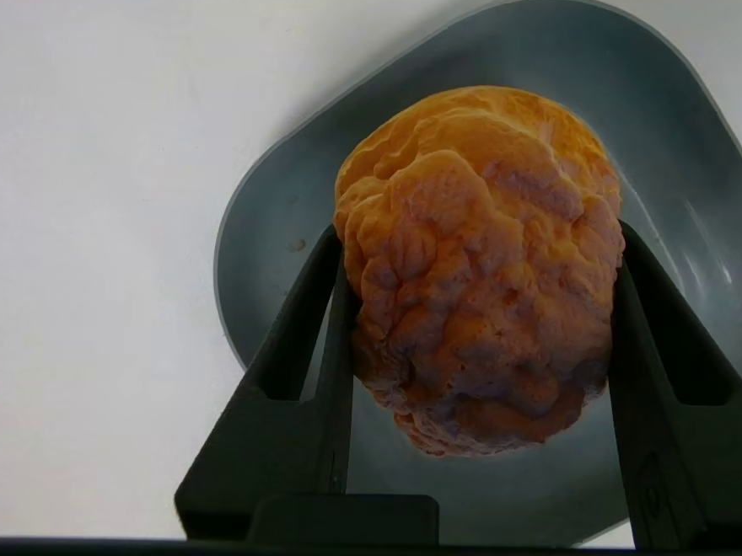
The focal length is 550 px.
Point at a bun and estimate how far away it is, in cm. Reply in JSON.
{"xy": [480, 269], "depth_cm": 9.4}
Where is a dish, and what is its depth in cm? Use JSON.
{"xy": [695, 161], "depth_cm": 14.8}
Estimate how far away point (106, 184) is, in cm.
16.3
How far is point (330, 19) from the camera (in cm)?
15.3
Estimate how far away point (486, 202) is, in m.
0.095
